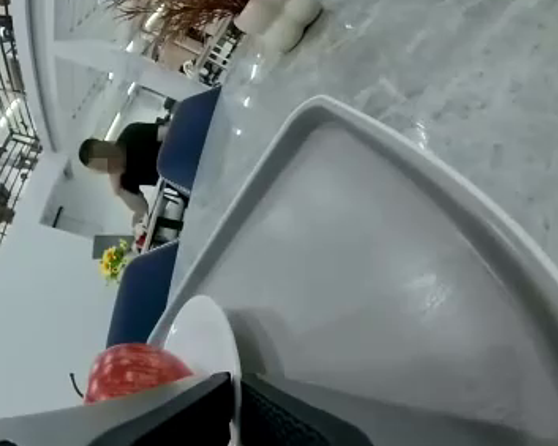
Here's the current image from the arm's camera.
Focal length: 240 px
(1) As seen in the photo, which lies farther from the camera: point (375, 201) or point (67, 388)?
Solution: point (67, 388)
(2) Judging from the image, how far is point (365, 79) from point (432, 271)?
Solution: about 14.5 centimeters
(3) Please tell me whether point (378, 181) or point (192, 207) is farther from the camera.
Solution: point (192, 207)
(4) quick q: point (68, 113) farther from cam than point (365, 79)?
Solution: yes
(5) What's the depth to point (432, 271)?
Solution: about 7.7 centimeters
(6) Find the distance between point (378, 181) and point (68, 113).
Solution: about 474.6 centimeters
